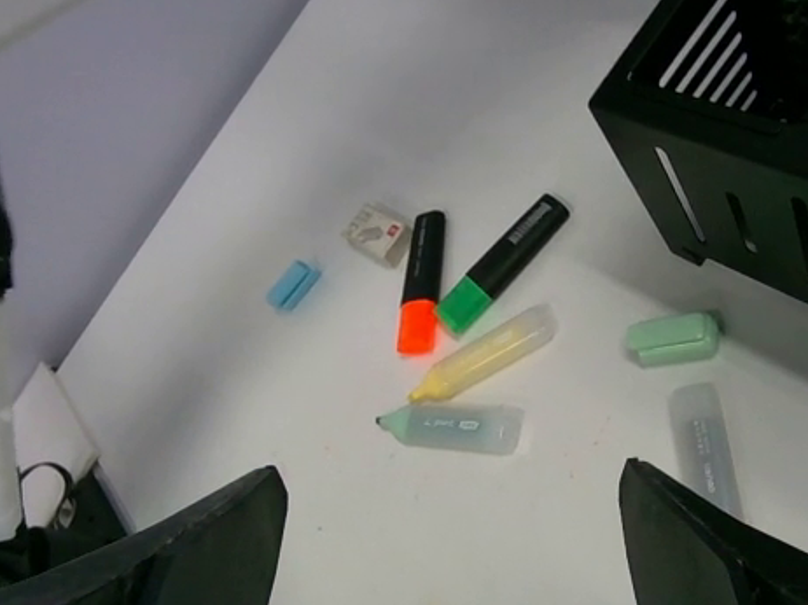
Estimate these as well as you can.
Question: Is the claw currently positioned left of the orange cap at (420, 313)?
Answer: no

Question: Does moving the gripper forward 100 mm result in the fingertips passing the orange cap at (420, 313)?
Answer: no

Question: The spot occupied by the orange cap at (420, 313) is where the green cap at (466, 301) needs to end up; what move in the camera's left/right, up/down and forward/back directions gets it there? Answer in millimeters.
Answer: left by 30 mm, down by 5 mm and forward by 20 mm

